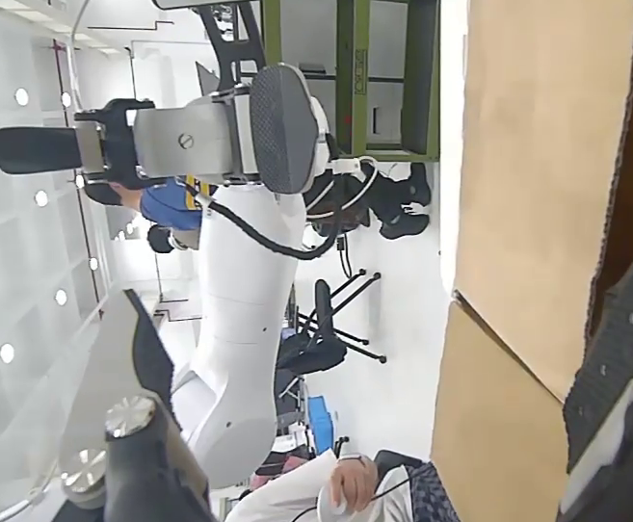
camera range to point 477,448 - 0.24 m
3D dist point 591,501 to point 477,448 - 0.20 m
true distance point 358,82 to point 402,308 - 1.49 m
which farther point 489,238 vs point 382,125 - point 382,125
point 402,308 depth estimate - 2.77 m
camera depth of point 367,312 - 3.43 m
